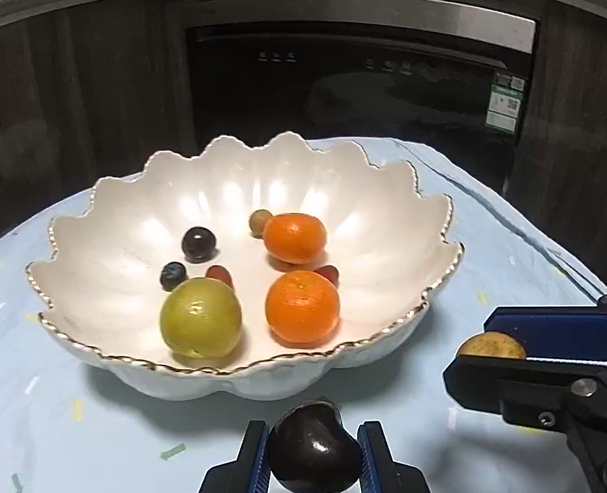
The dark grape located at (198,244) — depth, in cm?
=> About 30.2 cm.
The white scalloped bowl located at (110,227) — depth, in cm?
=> About 30.1 cm.
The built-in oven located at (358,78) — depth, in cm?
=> About 57.6 cm.
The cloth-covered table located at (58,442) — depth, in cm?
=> About 17.9 cm.
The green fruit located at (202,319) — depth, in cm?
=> About 20.3 cm.
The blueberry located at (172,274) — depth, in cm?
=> About 27.8 cm.
